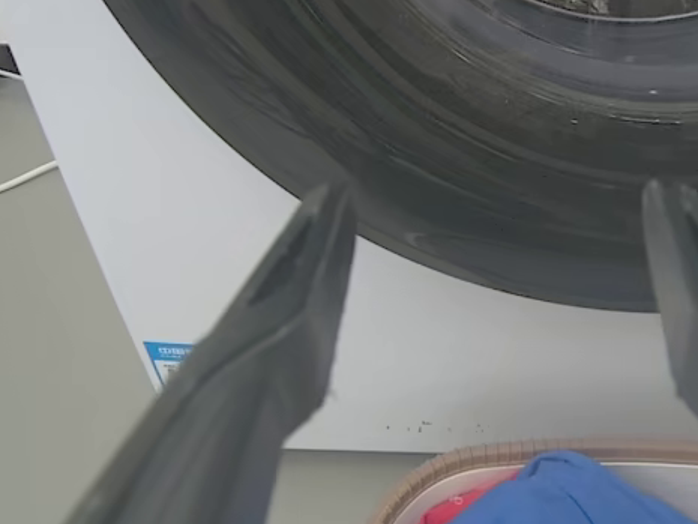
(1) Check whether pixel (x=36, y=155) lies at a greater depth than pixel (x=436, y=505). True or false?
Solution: true
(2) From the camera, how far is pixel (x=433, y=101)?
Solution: around 319 mm
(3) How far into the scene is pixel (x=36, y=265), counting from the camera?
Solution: around 831 mm
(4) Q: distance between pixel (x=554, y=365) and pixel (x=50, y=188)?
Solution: around 672 mm
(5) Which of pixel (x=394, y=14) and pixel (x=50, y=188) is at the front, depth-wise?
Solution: pixel (x=394, y=14)
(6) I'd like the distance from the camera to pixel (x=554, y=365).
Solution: around 460 mm
